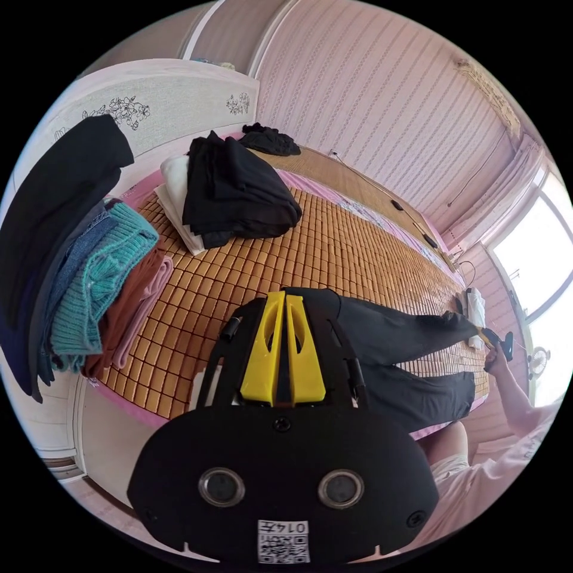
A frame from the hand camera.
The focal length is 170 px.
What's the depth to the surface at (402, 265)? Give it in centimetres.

66.6 centimetres.

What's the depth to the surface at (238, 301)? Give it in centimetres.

34.0 centimetres.

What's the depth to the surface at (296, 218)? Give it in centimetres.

47.7 centimetres.

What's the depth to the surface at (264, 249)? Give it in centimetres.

43.6 centimetres.

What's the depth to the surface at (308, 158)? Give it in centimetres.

105.2 centimetres.

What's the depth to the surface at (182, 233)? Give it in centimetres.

32.5 centimetres.

